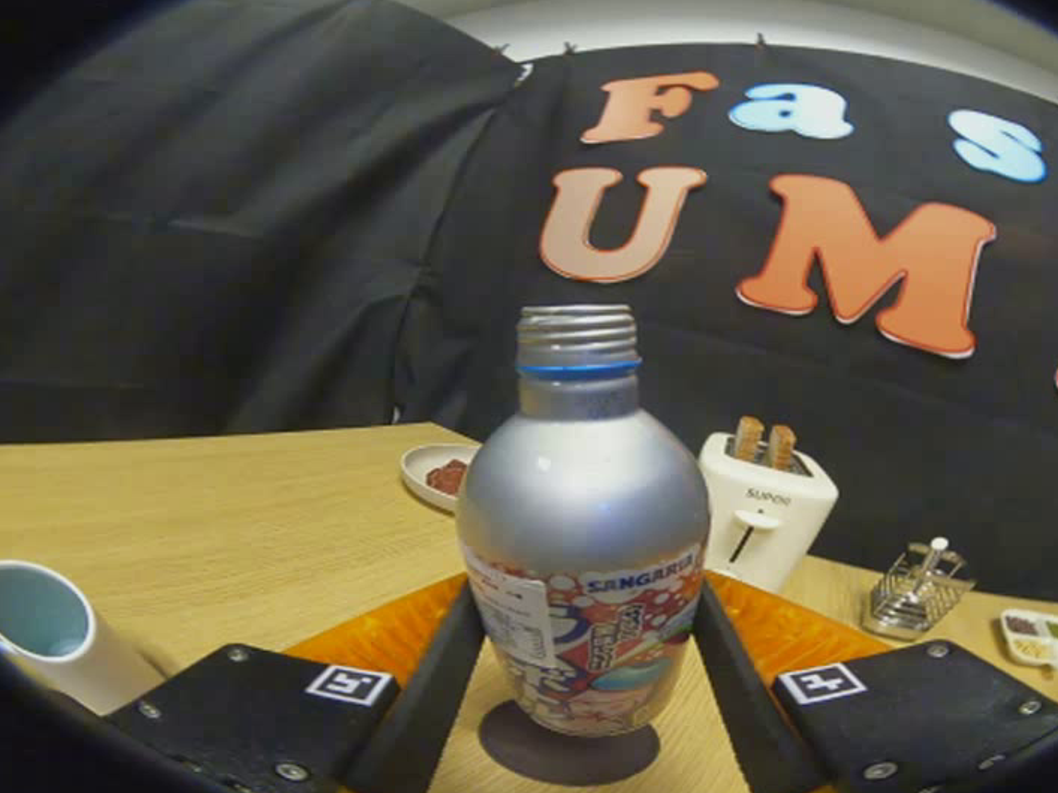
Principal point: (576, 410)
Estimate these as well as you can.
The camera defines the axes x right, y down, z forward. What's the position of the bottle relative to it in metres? [0.002, 0.020, 0.100]
